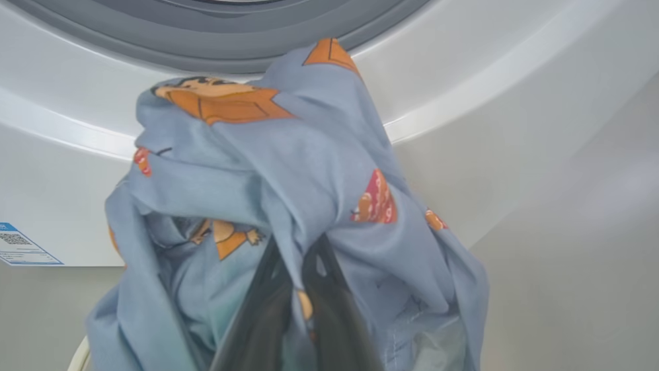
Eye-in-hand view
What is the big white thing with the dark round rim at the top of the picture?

It looks like the front of a washing machine or dryer.

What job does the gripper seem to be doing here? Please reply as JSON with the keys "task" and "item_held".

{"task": "moving laundry at a front-loading machine", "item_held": "light blue printed fabric"}

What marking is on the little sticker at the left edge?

It has a black-and-white QR code on a blue and white background.

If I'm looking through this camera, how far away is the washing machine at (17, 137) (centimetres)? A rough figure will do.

19

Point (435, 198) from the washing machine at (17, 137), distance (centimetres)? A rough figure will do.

33

